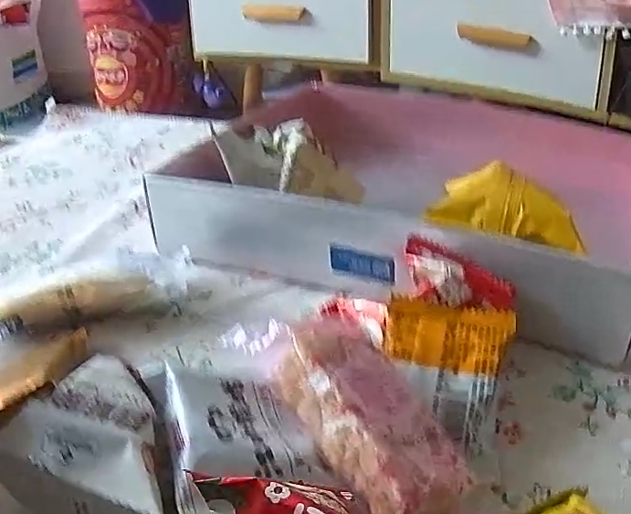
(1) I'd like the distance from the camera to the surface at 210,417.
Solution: Approx. 20.5cm
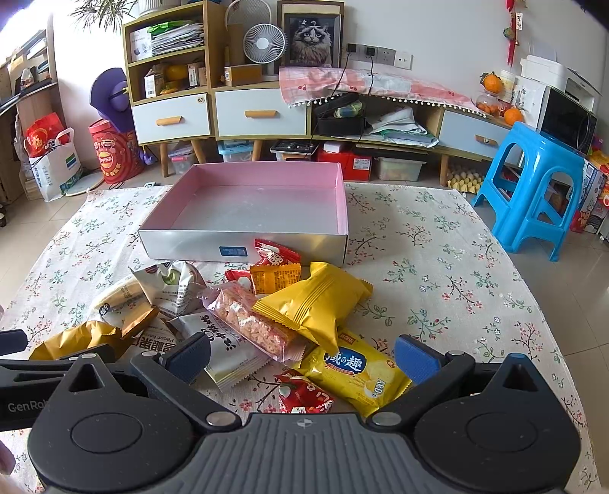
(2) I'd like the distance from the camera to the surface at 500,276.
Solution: Approx. 32.5cm
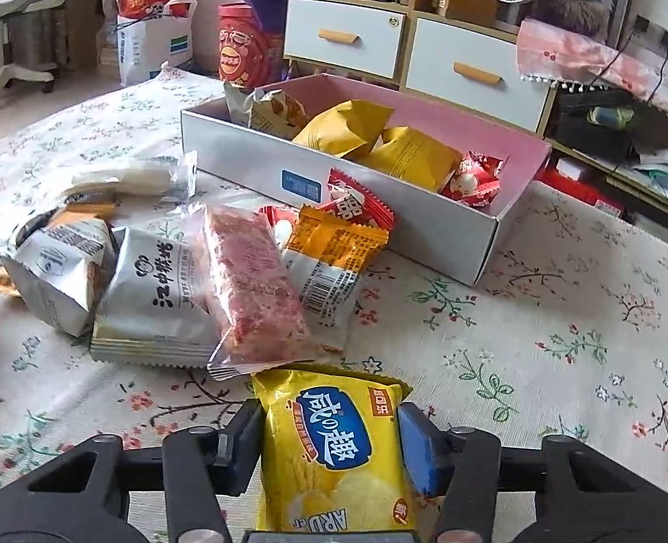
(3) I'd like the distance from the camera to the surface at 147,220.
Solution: Approx. 27.9cm
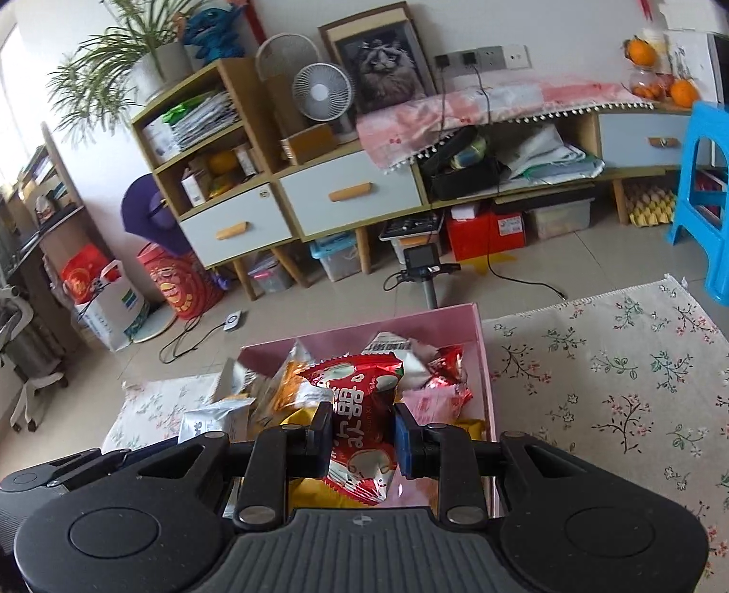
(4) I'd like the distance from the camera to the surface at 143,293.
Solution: Approx. 157.2cm
